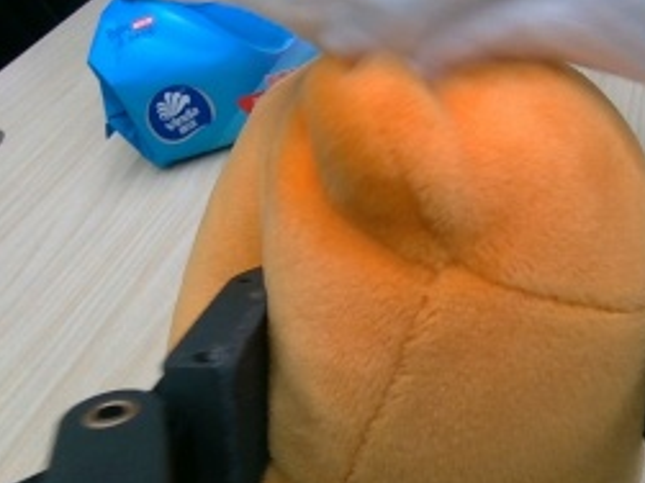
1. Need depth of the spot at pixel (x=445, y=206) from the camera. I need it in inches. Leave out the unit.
2.7
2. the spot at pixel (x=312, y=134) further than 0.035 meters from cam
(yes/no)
Yes.
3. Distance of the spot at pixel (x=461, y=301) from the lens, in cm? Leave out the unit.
6.9
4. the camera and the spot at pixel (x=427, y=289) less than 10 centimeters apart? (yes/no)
Yes.
